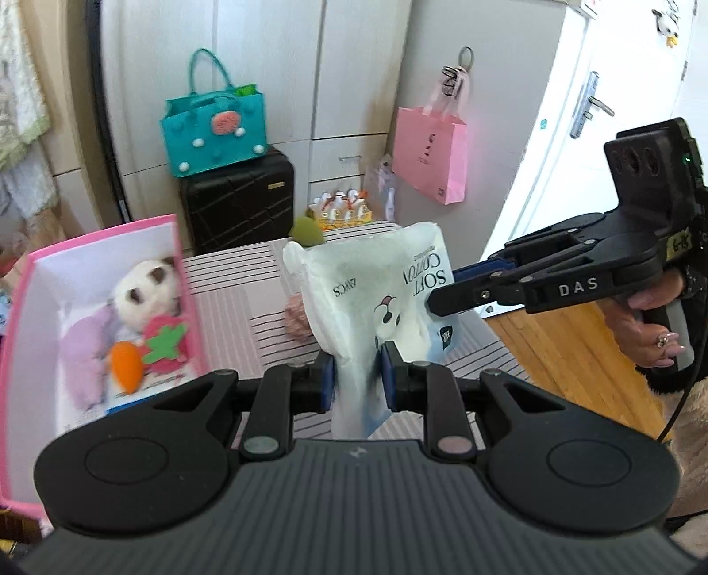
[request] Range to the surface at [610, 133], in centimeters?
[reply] 77.5 centimeters
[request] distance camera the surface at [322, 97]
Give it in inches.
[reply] 41.1 inches
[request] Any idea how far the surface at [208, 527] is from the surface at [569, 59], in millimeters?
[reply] 957 millimeters
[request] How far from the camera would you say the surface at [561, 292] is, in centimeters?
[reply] 14.2 centimeters
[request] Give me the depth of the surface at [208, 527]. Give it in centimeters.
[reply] 3.5 centimeters
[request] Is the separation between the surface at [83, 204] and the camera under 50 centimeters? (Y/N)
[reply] N
